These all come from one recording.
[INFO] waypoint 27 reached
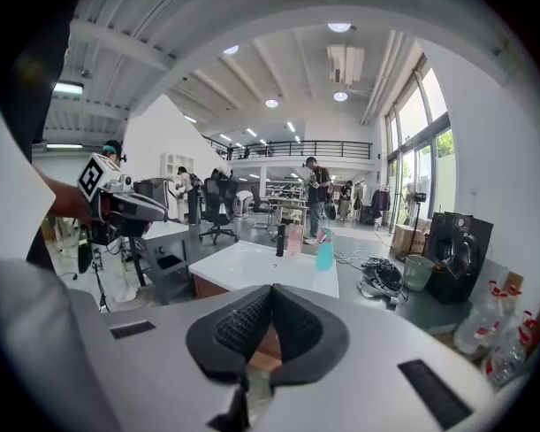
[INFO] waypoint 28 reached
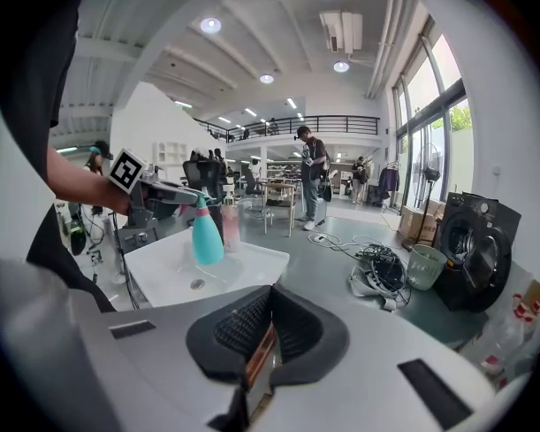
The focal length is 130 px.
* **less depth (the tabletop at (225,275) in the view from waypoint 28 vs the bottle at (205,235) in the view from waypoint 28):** the bottle
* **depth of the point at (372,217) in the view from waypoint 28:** 9 ft
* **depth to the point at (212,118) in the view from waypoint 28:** 22 ft
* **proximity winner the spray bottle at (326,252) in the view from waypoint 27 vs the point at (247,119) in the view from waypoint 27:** the spray bottle at (326,252) in the view from waypoint 27
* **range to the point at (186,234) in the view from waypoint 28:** 2 ft
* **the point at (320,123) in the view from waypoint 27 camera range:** 19 ft
